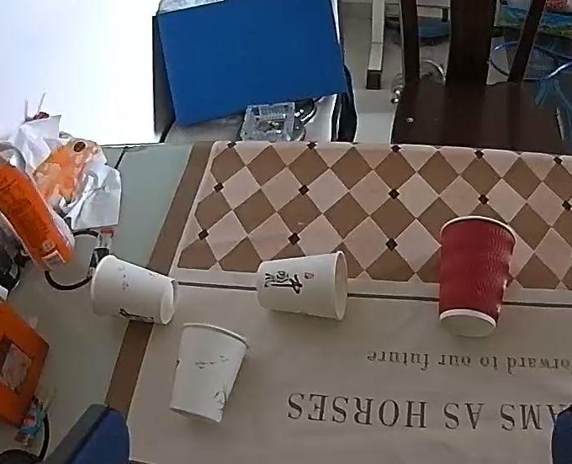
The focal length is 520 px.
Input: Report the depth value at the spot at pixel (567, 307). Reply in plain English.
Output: I'd estimate 21.2 inches.
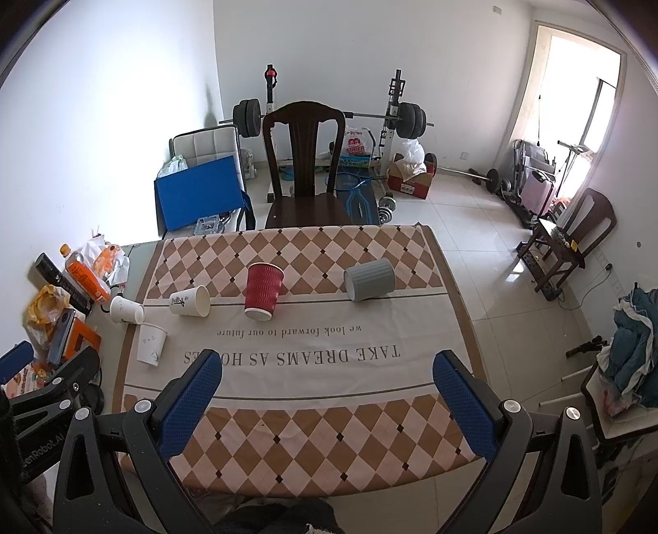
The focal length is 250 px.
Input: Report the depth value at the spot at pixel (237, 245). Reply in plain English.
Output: I'd estimate 27.7 inches.
